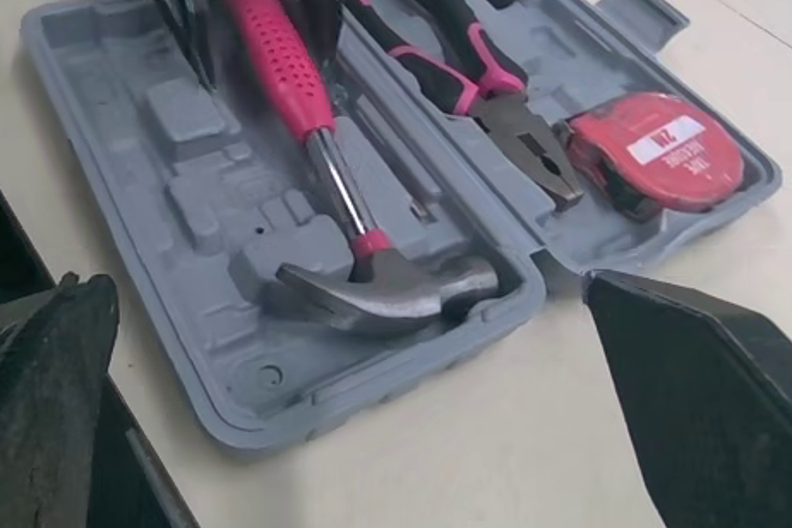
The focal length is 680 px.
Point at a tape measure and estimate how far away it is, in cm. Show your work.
Location: (657, 153)
Opposite edges: (577, 166), (735, 143)
Apparent size = √((735 - 577)² + (166 - 143)²) = 160 px
Actual size ≈ 6.4 cm
Distance = focal length × actual size / apparent size = 680 × 6.4 / 160 = 27.2 cm
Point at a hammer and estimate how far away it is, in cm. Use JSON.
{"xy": [390, 297], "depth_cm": 20.5}
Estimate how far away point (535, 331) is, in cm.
22.9
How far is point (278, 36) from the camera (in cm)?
25.3
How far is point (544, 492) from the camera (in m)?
0.20
